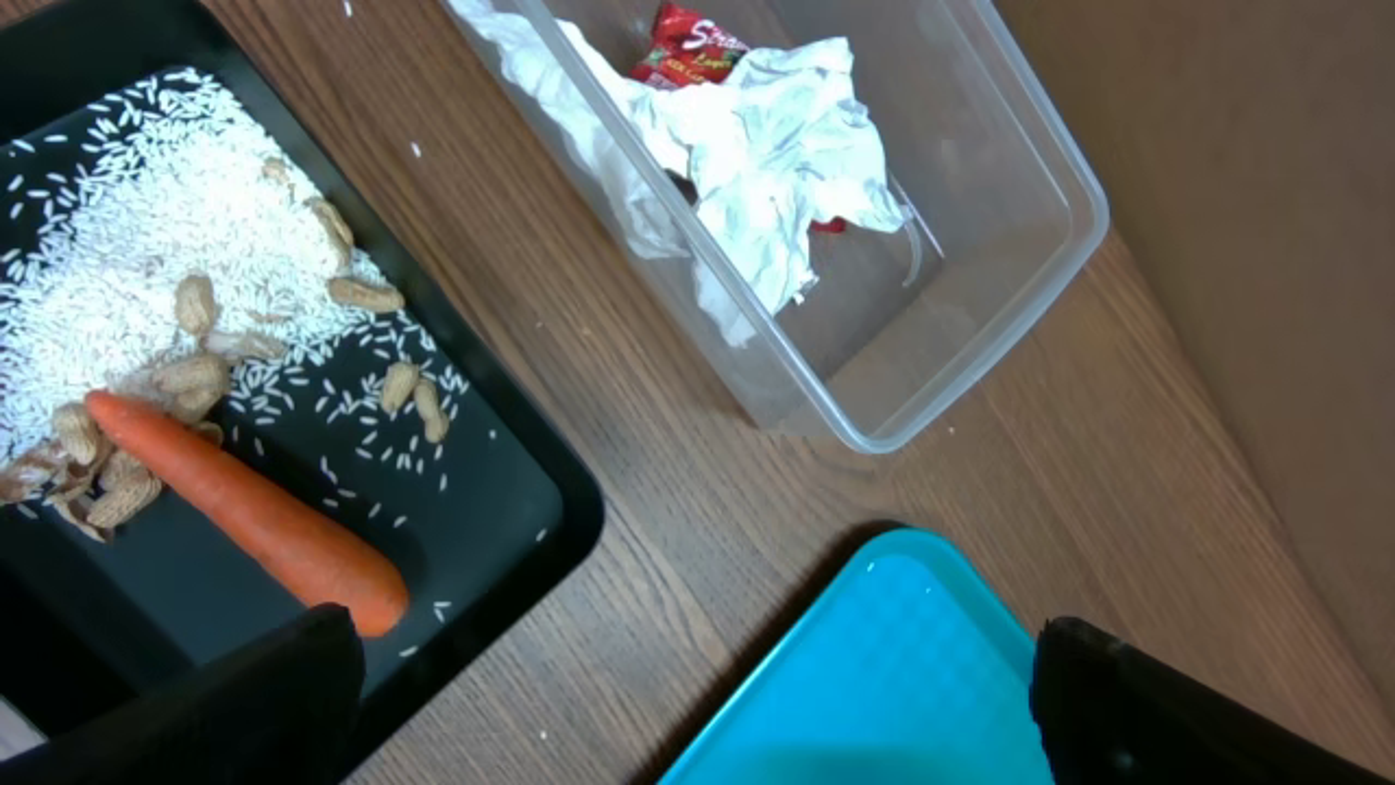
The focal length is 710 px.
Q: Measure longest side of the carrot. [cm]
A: approximately 13.5 cm
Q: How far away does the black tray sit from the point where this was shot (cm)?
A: approximately 26.3 cm
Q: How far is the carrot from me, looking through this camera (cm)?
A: approximately 26.4 cm
